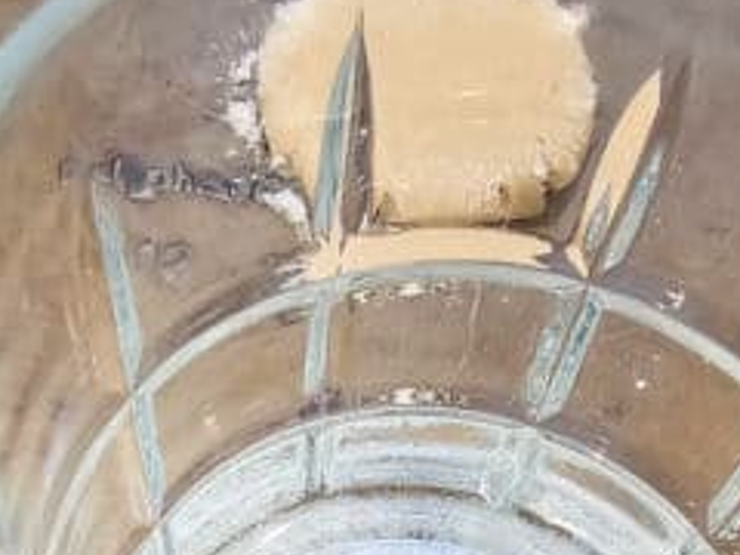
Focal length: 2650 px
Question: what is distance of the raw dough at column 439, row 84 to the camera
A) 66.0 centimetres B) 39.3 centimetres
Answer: B)

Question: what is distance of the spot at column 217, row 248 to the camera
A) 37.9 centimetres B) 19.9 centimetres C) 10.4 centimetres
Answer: A)

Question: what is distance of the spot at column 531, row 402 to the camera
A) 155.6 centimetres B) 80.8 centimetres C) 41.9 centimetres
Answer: C)

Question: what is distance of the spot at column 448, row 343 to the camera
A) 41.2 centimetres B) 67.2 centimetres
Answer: A)

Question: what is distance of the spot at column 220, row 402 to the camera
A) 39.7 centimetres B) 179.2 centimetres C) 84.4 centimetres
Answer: A)

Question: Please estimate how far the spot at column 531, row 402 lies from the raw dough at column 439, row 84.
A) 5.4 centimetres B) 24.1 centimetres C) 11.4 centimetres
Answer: A)

